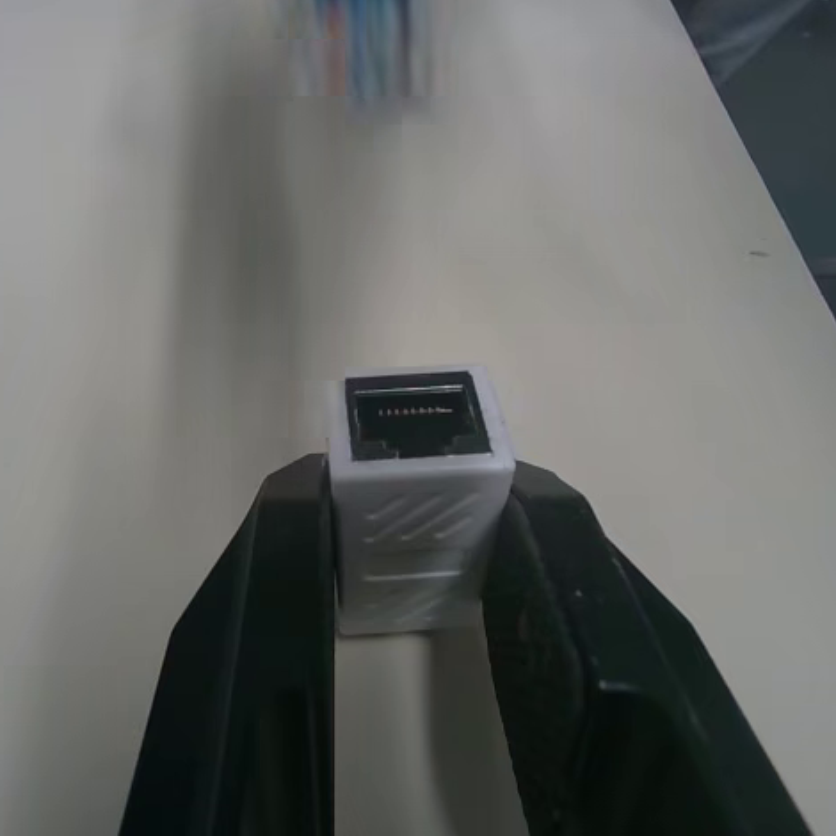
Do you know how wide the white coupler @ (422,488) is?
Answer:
2.0 centimeters.
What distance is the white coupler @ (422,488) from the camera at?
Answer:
7.8 centimeters.
